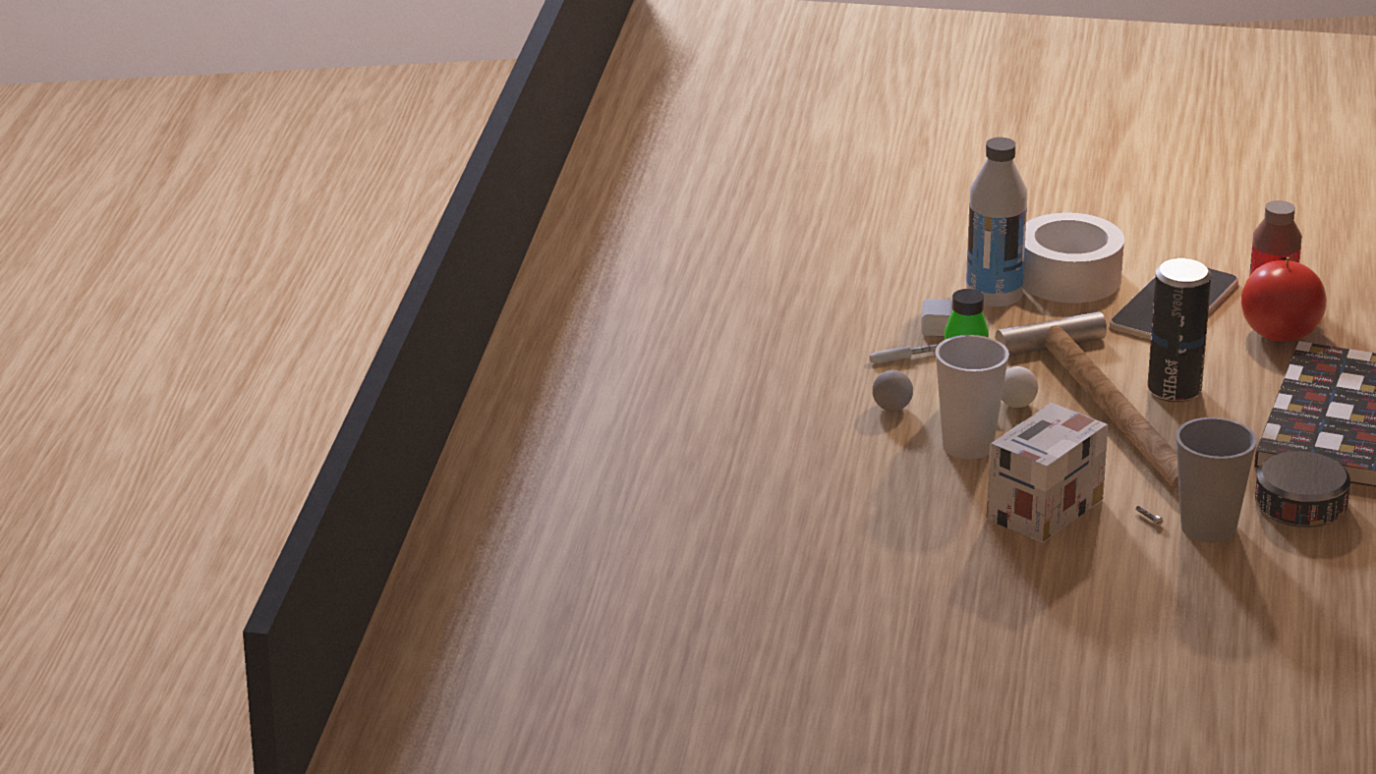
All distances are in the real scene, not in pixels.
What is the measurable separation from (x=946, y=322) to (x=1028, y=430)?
13.02 inches

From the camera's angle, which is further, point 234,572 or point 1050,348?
point 234,572

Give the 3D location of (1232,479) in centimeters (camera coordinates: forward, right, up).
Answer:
(314.1, 48.9, -8.3)

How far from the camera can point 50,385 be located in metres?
5.284

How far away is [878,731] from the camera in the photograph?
2.928 metres

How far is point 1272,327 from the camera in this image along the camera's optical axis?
11.378ft

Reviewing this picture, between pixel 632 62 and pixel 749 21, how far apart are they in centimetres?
18.1

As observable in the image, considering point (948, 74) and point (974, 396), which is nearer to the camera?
point (974, 396)

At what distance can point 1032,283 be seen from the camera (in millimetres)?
3585

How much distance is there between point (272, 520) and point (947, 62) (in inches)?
53.87

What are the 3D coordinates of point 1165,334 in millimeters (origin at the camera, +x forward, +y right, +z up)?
(3363, 458, 51)

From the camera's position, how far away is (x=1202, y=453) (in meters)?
3.196

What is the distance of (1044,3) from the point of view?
636.6cm

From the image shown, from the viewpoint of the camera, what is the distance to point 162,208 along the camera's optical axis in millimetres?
5791

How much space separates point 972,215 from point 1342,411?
433mm

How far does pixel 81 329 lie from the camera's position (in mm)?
5435
